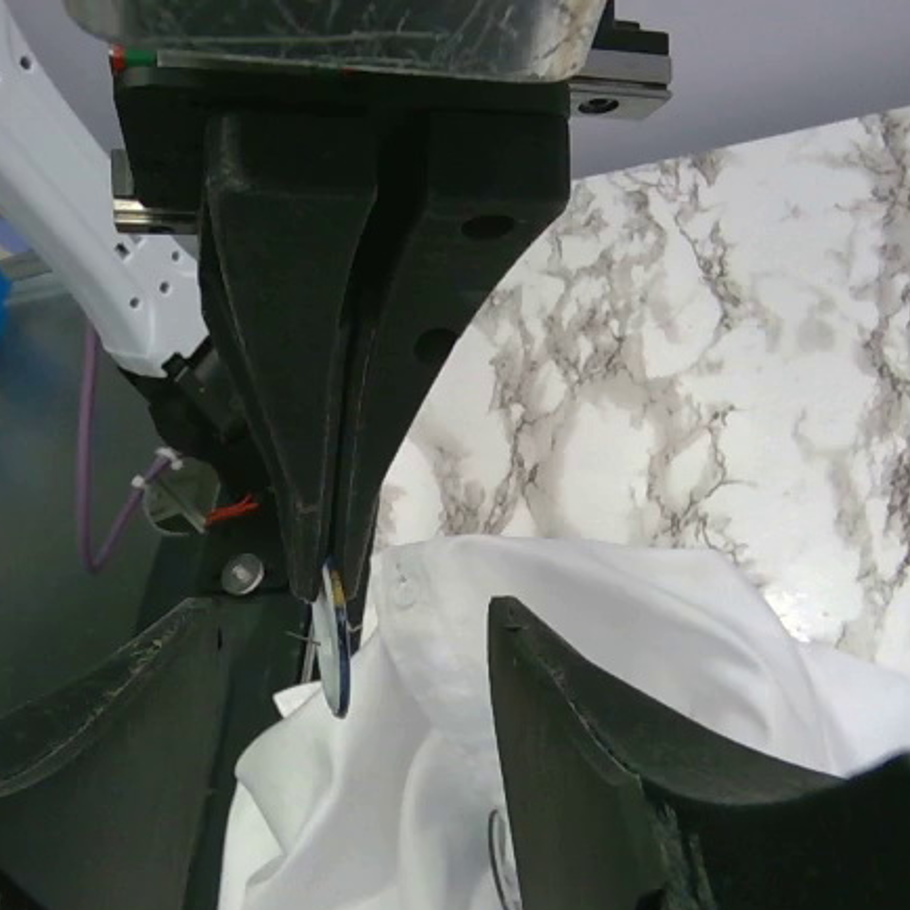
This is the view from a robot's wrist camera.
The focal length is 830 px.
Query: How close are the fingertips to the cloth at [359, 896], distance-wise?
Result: Roughly 25.0 cm.
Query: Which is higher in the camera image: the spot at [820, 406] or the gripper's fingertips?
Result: The spot at [820, 406].
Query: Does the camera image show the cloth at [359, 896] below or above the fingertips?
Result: Below.
